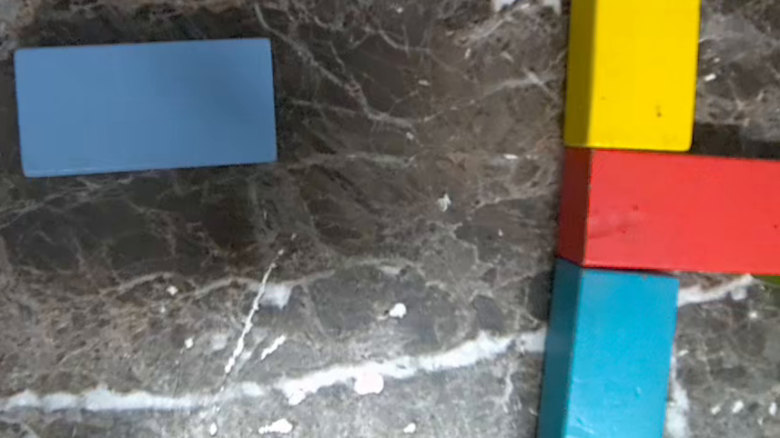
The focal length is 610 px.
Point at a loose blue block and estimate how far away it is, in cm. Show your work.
Pixel: (146, 105)
Edges: (17, 113), (275, 100)
Size in pixels = sqrt((275 - 17)^2 + (113 - 100)^2) = 258 px
Real size ≈ 6.1 cm
Distance = focal length * real size / size in pixels = 610 * 6.1 / 258 = 14.4 cm
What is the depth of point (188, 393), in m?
0.166
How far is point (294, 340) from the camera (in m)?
0.168
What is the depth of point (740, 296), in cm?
18.3
